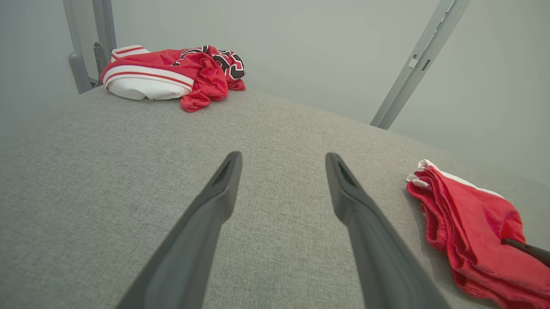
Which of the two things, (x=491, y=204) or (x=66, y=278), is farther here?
(x=491, y=204)

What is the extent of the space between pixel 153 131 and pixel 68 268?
0.521 feet

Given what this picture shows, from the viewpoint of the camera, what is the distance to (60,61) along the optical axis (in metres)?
0.577

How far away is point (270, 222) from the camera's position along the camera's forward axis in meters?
0.195

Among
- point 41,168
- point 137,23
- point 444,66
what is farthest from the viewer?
point 137,23

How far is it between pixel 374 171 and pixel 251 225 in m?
0.196

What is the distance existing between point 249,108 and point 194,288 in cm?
32.0

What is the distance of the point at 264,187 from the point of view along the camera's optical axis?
0.736 ft

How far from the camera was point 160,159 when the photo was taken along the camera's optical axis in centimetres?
22.4

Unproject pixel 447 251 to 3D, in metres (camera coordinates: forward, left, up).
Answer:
(0.185, -0.160, -0.097)

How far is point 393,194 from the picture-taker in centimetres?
26.4

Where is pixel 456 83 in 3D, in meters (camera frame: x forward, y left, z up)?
(0.632, -0.573, 0.201)

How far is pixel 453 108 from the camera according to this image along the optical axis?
674 mm

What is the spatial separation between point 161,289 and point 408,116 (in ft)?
2.767

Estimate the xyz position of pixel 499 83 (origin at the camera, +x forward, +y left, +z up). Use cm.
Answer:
(60.5, -69.5, 19.6)

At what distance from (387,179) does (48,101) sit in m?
0.890

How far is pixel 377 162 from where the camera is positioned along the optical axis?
313 mm

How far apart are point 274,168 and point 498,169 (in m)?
0.541

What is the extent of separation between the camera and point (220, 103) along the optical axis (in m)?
0.347

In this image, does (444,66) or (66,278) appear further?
(444,66)

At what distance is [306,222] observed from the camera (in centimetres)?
20.4

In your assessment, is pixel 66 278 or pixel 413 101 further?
pixel 413 101

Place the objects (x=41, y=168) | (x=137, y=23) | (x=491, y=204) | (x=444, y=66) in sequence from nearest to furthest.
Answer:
(x=41, y=168) → (x=491, y=204) → (x=444, y=66) → (x=137, y=23)
